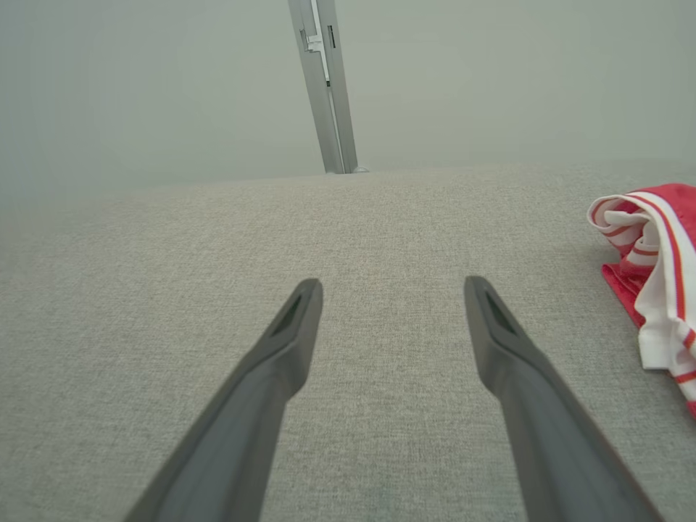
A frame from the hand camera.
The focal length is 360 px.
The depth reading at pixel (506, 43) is 0.590 m.
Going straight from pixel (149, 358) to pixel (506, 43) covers 0.691 m.
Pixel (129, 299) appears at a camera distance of 0.283 m.
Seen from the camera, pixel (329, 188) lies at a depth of 0.408 m.
